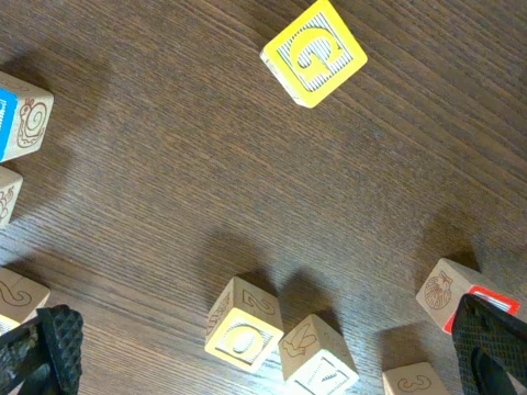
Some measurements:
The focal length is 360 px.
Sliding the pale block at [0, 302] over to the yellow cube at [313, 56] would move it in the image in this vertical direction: up.
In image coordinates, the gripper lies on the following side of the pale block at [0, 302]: right.
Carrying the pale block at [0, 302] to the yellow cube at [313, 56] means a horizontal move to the right in the frame.
